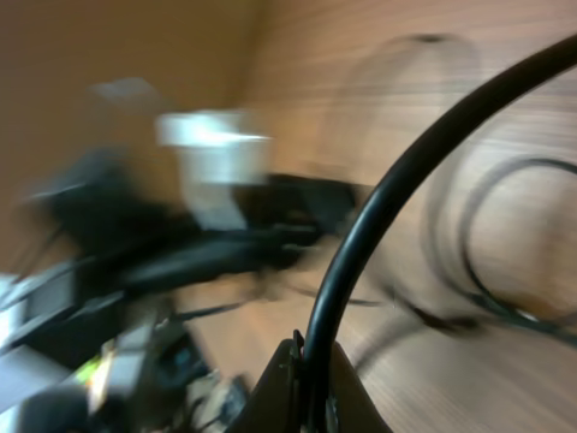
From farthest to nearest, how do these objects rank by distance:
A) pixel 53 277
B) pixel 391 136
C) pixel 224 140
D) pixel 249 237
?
pixel 391 136 > pixel 53 277 > pixel 249 237 > pixel 224 140

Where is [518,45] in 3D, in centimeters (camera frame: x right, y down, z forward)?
(21.1, -15.7, 34.1)

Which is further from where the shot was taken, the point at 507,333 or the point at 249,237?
the point at 507,333

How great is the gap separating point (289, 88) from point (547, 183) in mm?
485

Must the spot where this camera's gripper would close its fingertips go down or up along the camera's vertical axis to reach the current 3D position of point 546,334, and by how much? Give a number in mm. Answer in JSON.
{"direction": "down", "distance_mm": 57}

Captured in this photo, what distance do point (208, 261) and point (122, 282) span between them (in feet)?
0.226

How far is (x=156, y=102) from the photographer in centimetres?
85.9

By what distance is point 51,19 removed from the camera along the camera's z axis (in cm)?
74.1

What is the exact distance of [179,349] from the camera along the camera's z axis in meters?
2.364

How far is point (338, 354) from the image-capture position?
0.082 m

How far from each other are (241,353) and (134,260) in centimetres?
44.9

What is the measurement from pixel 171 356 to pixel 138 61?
1.987m

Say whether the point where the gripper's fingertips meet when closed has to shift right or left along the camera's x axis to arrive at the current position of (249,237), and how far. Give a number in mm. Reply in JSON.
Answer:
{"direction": "left", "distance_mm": 32}

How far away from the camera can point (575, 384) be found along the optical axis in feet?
0.872

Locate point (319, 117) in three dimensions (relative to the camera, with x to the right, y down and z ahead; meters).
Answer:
(0.048, -0.153, 0.599)

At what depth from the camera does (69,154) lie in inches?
32.47

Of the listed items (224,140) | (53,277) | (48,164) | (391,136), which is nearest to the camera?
(224,140)

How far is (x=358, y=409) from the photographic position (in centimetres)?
6.1

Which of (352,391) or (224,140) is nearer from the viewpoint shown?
(352,391)

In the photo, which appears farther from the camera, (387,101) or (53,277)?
(387,101)

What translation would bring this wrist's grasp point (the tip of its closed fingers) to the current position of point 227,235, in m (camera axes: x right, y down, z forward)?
(-0.048, -0.022, 0.181)

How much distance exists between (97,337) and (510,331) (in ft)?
1.055

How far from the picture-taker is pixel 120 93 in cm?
82.4

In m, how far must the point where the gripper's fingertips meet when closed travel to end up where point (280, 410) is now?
0.034

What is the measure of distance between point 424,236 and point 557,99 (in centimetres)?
16.9

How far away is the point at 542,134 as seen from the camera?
0.312 meters

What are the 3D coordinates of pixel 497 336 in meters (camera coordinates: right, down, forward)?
(0.177, 0.101, 0.318)
